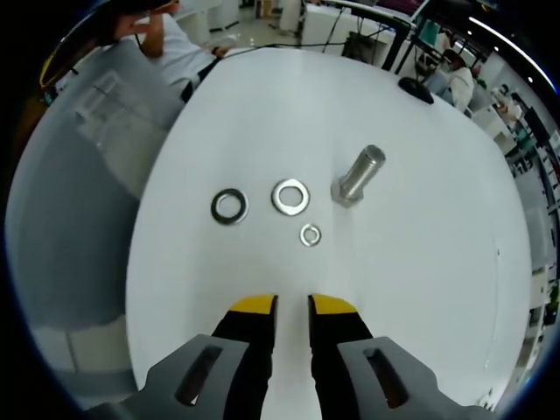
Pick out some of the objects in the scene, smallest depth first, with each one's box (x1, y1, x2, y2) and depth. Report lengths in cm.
1. black rubber ring: [211, 188, 248, 225], 15.9 cm
2. silver metal bolt: [331, 144, 386, 208], 15.9 cm
3. silver metal washer: [300, 223, 321, 247], 16.4 cm
4. silver metal washer: [271, 178, 310, 216], 16.7 cm
5. black computer mouse: [398, 77, 434, 104], 28.4 cm

